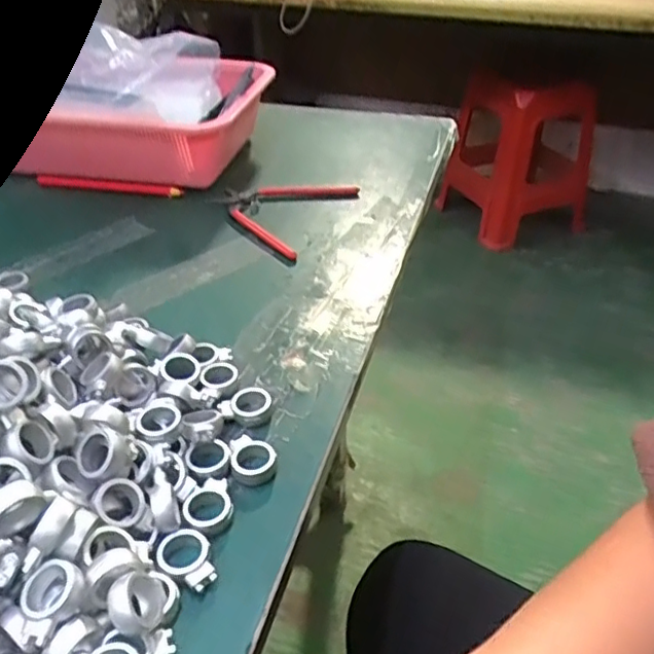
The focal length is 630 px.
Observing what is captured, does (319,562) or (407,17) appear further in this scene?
(407,17)

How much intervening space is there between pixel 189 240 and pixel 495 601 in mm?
409

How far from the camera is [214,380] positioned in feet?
1.376

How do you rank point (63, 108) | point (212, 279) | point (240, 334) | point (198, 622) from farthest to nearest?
point (63, 108), point (212, 279), point (240, 334), point (198, 622)

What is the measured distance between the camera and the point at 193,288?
1.686 ft

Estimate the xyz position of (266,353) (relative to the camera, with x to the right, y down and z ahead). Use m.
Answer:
(-0.043, 0.019, 0.449)

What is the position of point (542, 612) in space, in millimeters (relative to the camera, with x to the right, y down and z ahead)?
(85, 113, 251)

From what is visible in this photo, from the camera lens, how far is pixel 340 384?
1.391 feet

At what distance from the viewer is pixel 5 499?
28.7 cm

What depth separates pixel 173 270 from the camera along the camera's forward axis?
1.755ft

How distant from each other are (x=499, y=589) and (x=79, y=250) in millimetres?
466

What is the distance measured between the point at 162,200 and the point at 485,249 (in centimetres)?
139.8

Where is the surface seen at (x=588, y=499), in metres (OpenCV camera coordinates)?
(0.510, 0.335, 1.234)

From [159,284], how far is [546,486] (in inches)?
38.88

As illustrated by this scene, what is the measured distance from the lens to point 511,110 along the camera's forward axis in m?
1.474

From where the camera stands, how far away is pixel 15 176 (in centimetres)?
66.8

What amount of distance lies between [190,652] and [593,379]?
56.69 inches

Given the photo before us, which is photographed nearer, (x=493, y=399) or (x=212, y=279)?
(x=212, y=279)

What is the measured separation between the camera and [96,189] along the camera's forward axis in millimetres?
666

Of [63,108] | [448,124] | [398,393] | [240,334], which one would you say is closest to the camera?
[240,334]

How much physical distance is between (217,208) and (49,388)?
0.316 metres

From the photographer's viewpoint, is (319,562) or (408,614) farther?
(319,562)

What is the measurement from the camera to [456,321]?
173.7cm
